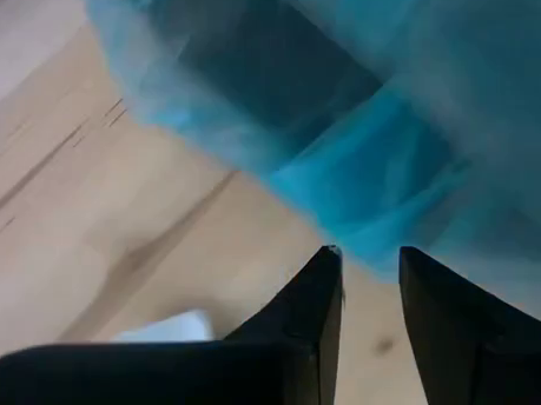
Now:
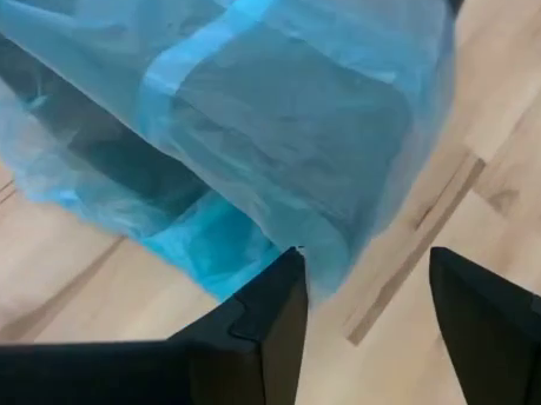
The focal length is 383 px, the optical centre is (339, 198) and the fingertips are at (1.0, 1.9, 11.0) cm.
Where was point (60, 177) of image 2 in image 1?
[171, 97]
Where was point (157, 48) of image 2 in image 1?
out of view
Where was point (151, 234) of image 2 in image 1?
[269, 172]
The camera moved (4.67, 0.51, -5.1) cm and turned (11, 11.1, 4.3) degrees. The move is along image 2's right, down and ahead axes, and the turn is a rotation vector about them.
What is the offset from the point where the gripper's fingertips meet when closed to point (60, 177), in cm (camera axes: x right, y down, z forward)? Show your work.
Match in image 1: (171, 97)
Lens distortion: small, but the parallax is too slight for a reliable depth
Estimated depth ≈ 24.6 cm
Right of the camera ≈ -18.1 cm
Down from the camera ≈ -1.4 cm
Offset = (right, down, depth) - fingertips = (-18.1, -1.4, 24.6) - (1.0, 1.9, 11.0) = (-19.1, -3.3, 13.6) cm
Between the fingers? no
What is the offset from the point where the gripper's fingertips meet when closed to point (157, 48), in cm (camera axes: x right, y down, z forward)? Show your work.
Match in image 1: out of view, so can't triangulate
Estimated depth ≈ 10.5 cm
Right of the camera = (x - centre x) × depth / focal length = (157 - 339) × 10.5 / 383 = -5.0 cm
Down from the camera = (y - centre y) × depth / focal length = (48 - 198) × 10.5 / 383 = -4.1 cm
Offset = (right, down, depth) - fingertips = (-5.0, -4.1, 10.5) - (1.0, 1.9, 11.0) = (-6.0, -6.0, -0.5) cm
Between the fingers? no
